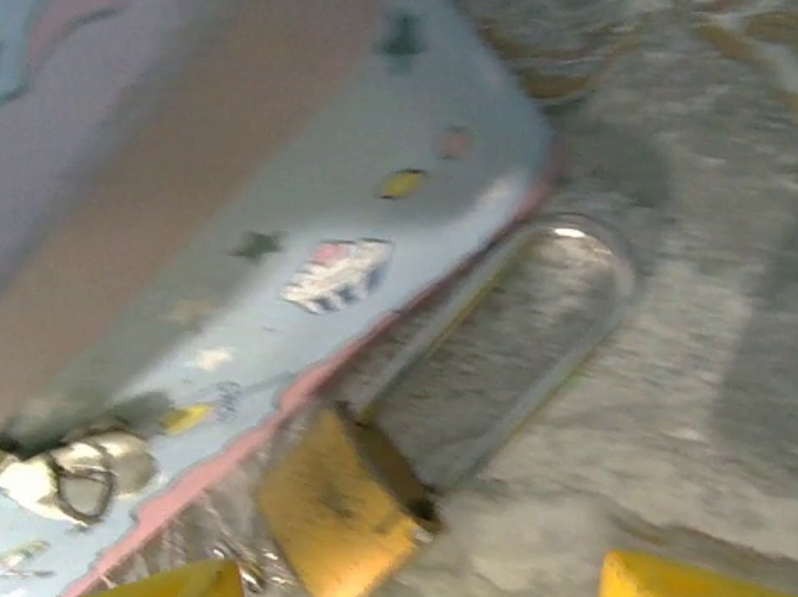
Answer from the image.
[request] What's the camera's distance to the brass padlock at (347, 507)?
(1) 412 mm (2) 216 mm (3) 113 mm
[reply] 3
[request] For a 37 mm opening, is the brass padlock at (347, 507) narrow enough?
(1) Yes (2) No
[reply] 1
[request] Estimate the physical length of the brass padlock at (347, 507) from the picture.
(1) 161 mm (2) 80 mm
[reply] 2
